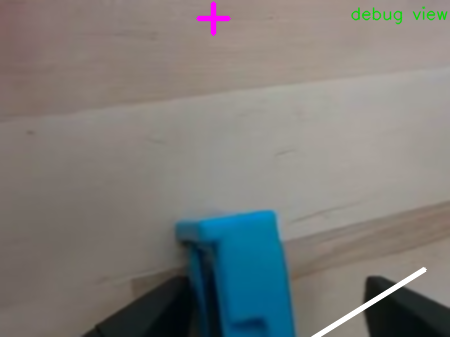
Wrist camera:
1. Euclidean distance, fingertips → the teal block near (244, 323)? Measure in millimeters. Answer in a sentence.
The teal block near (244, 323) is 21 mm away.
